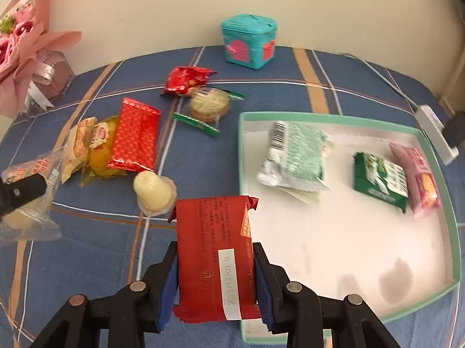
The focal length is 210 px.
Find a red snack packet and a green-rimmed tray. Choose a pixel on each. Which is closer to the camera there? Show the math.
Red snack packet: at (214, 256), depth ~ 9.9 cm
Green-rimmed tray: at (345, 247), depth ~ 17.6 cm
Depths: 9.9 < 17.6
Answer: red snack packet
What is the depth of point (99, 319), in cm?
6.1
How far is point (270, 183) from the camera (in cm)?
19.1
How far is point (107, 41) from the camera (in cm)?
36.2
